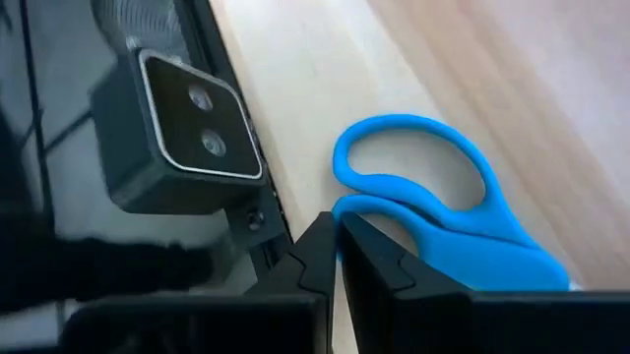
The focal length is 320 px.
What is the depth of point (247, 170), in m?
0.113
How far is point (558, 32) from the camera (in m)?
0.096
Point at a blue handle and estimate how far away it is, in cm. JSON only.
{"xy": [488, 221], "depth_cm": 9.4}
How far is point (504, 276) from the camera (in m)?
0.092
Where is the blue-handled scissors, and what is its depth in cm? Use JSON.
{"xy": [477, 247], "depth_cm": 9.5}
